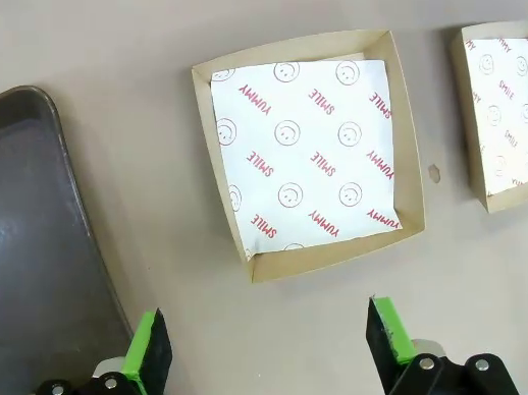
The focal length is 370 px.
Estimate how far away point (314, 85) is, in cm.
24.4
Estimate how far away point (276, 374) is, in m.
0.291
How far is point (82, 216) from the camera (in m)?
0.222
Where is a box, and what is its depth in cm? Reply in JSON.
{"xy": [349, 45], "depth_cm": 22.9}
